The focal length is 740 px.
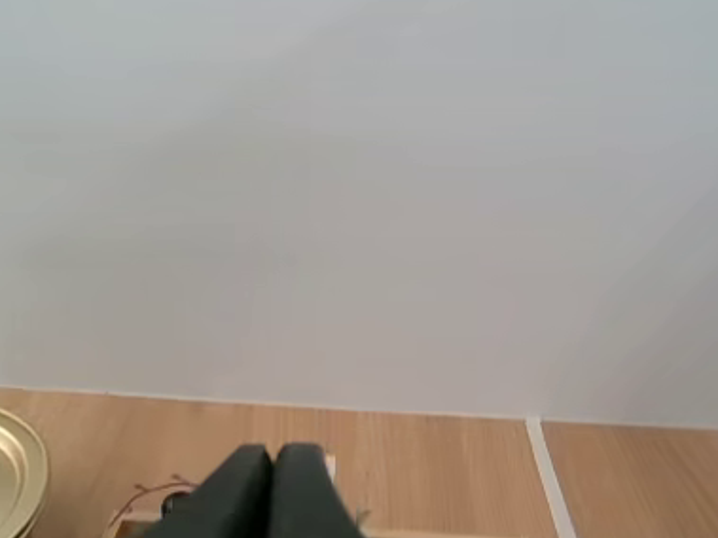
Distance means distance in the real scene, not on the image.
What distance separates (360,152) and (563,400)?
249 millimetres

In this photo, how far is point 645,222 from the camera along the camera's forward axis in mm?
501

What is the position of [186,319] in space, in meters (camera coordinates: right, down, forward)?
(-0.127, 0.037, 0.542)

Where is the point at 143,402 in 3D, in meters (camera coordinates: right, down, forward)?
(-0.167, 0.103, 0.565)

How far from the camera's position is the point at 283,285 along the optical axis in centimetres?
52.8

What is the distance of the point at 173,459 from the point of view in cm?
50.8

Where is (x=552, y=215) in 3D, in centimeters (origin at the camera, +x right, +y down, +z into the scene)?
(13.2, -3.7, 50.1)

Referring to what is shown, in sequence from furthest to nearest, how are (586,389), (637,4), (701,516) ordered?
(586,389)
(701,516)
(637,4)

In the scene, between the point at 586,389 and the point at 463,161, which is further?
the point at 586,389

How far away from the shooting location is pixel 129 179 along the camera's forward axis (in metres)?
0.497

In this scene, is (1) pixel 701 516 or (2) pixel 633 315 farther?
(2) pixel 633 315

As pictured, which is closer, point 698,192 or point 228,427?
point 698,192

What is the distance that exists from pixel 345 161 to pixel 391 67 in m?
0.068

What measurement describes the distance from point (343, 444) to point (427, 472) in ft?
0.212

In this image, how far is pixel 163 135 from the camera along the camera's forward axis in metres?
0.484

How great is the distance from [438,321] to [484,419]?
0.093m

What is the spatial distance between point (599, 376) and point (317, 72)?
305mm

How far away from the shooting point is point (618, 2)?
17.41 inches

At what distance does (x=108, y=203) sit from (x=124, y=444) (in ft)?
0.559

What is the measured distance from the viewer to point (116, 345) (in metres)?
0.553

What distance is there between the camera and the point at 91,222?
1.677 feet

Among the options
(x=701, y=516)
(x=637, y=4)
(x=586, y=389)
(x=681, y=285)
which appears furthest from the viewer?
(x=586, y=389)

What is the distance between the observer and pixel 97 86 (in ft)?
1.544
